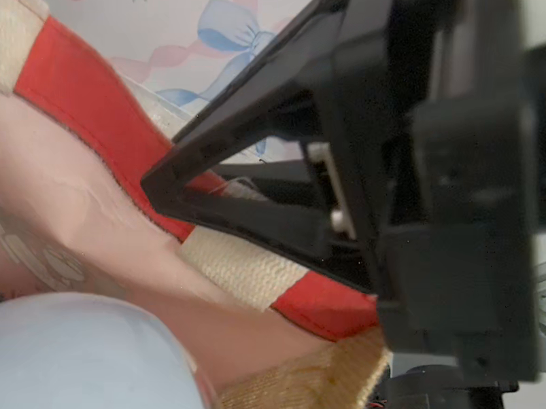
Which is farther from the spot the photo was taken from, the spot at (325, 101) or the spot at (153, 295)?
spot at (153, 295)
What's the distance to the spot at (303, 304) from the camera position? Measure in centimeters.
17.9
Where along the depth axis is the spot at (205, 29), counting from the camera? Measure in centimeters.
51.2
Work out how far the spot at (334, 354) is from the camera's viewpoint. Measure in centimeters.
18.1
